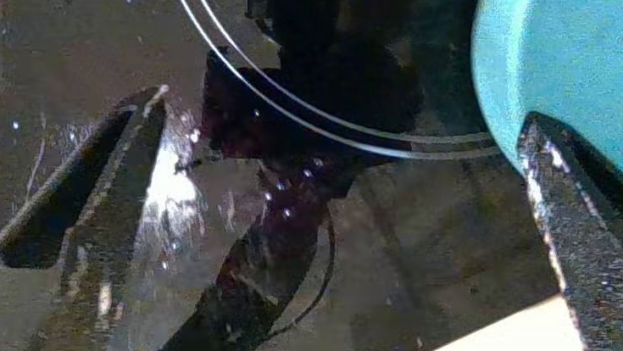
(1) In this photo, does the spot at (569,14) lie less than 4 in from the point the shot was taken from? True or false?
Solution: False
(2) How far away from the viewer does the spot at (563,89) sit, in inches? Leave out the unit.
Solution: 7.2
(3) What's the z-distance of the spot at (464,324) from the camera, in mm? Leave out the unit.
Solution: 215
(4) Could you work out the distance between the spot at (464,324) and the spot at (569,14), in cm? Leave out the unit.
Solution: 11.7
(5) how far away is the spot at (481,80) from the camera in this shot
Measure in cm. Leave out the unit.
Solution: 17.6
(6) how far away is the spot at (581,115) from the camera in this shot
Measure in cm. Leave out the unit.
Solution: 18.5
